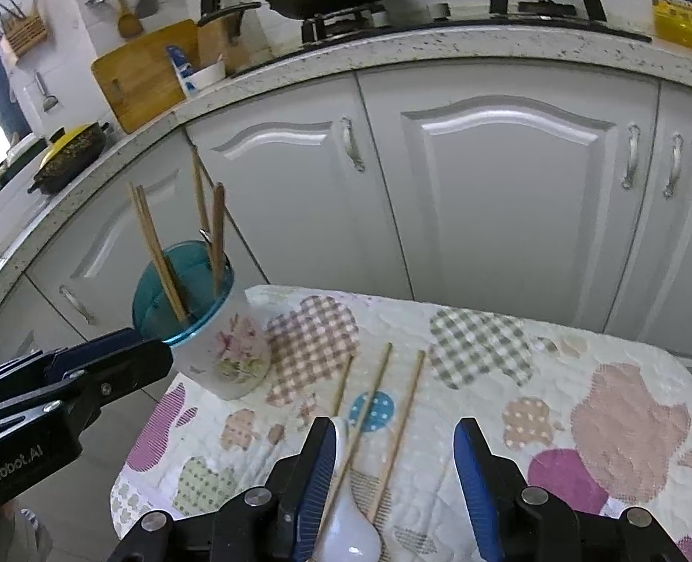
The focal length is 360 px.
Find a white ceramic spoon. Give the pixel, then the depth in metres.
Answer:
(348, 541), 0.216 metres

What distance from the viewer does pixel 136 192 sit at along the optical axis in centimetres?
33.7

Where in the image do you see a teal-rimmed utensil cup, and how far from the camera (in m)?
(228, 349), 0.325 m

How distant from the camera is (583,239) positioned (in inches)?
20.18

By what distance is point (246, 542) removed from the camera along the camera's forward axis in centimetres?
5.6

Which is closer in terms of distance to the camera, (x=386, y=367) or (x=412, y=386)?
(x=412, y=386)

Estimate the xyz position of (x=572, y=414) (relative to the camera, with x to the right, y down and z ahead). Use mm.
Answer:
(189, 107, 241)

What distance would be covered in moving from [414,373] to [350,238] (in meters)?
0.497

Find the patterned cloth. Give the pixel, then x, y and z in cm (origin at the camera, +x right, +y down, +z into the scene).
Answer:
[607, 408], at (22.3, 10.2, 23.2)

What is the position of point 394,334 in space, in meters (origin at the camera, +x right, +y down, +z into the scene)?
(0.050, 0.055, 0.365)

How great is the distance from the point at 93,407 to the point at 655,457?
37.0cm

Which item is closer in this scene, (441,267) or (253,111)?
(253,111)

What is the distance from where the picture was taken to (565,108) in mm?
387

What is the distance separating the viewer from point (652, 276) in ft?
1.553

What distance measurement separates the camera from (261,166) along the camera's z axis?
73.0 cm

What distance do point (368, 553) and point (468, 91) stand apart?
557mm

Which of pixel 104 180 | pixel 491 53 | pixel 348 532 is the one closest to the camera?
pixel 348 532

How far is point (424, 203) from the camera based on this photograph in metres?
0.628

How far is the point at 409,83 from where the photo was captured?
476 mm

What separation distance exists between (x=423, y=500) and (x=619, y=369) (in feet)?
0.711
